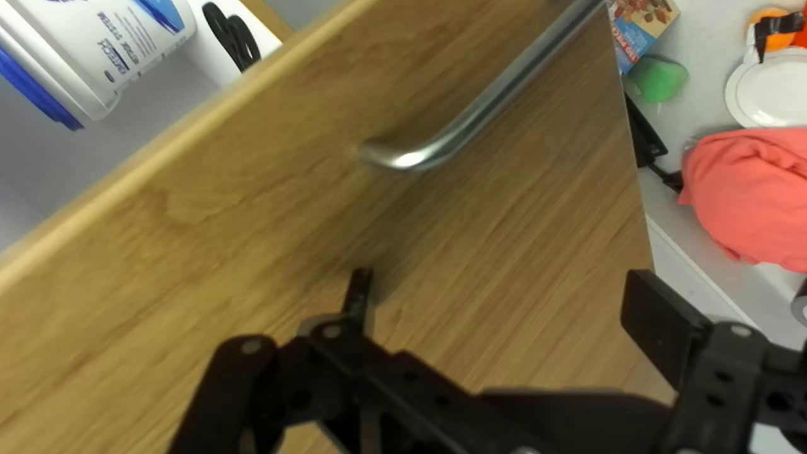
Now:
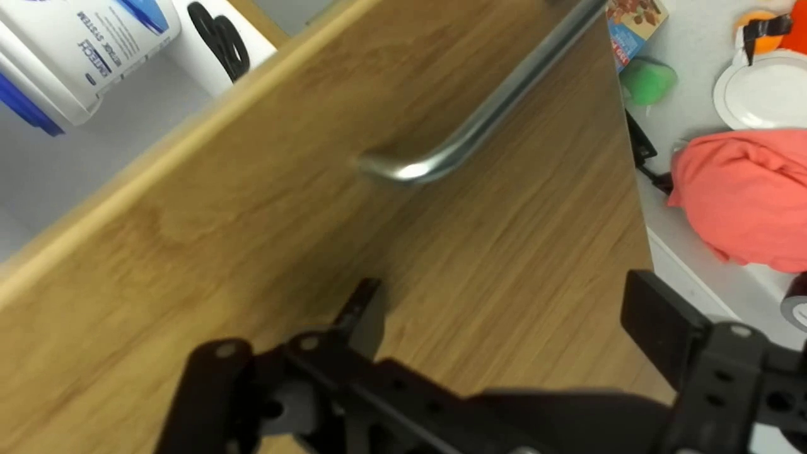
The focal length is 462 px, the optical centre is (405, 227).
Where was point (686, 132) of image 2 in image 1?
[697, 130]
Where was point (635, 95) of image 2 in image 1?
[645, 93]
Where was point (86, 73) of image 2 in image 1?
[105, 70]
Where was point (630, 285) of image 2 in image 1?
on the gripper
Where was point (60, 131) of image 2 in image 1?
[80, 126]
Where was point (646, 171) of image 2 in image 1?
[656, 169]
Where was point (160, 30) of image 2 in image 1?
[176, 29]
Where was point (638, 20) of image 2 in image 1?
[648, 18]
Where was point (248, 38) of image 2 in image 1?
[260, 36]
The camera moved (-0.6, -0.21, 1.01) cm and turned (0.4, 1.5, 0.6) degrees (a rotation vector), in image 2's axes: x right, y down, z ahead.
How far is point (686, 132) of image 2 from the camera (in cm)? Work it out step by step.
Same point in image 1: (697, 130)
Lens distortion: small
Corrected for the turn = (697, 130) rotated by (-0.4, -1.5, -0.6) degrees = (679, 132)
Parallax in x = 679 − 686 = -7 px, too small to triangulate
Depth by eye ≈ 79.2 cm
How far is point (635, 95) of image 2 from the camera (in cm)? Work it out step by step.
Same point in image 1: (645, 93)
Lens distortion: small
Corrected for the turn = (645, 93) rotated by (-0.4, -1.5, -0.6) degrees = (628, 96)
Parallax in x = 628 − 635 = -7 px, too small to triangulate
Depth by eye ≈ 74.3 cm
